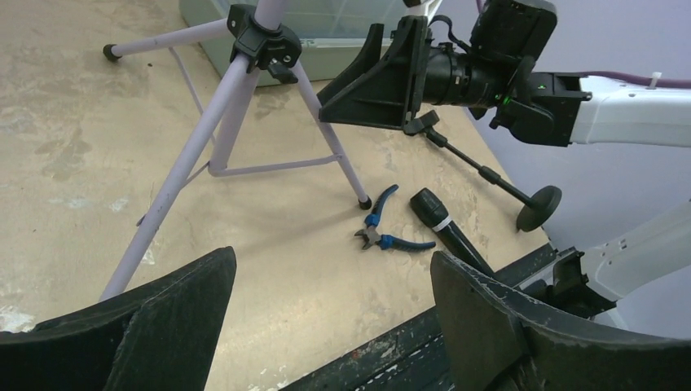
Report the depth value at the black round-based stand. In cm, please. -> 72.0 centimeters
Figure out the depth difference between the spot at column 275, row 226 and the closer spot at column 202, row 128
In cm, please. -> 20.1 centimeters
